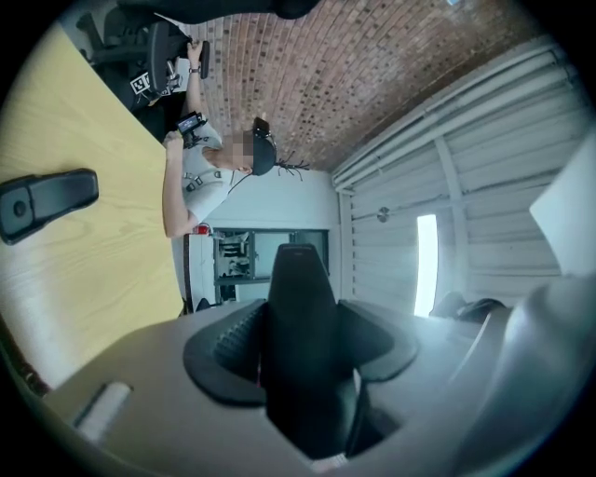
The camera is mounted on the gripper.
Identify whichever of the spot at pixel (179, 296) and the spot at pixel (348, 243) lies farther from the camera.
=> spot at pixel (348, 243)
If I'm looking through this camera, how far away is the spot at pixel (291, 118), in m? Number only.
=> 1.35
Which is nearer to us in this shot, the spot at pixel (229, 143) or the spot at pixel (294, 211)?
=> spot at pixel (229, 143)
What distance separates the spot at pixel (222, 234) from the camera, in m? Number only.
=> 2.25
Find out if the spot at pixel (193, 251) is farther than 3 m from the camera
Reply YES or NO.
=> NO
Quick check: how far is the spot at pixel (222, 234) from the spot at pixel (291, 118), in m? Number only.
=> 2.04
